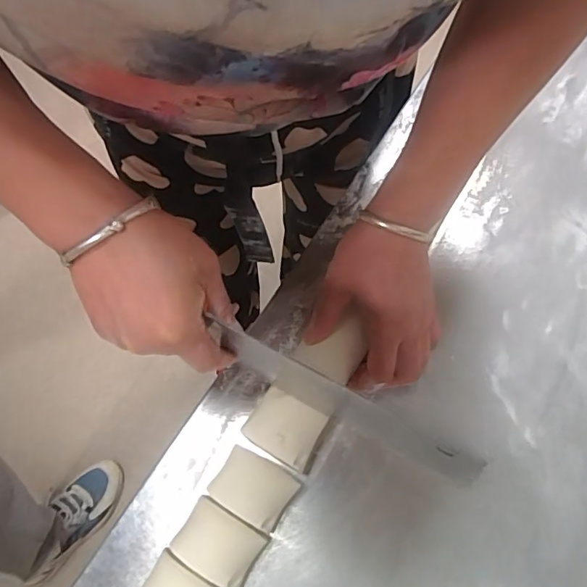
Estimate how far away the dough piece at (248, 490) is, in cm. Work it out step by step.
Edge pixels: (222, 467), (286, 507)
Physical size ≈ 5.6 cm
Size in the image = √((286 − 222)² + (507 − 467)²) = 75 px
Focal length ≈ 500 px
Distance = focal length × physical size / size in the image = 500 × 5.6 / 75 = 37.3 cm
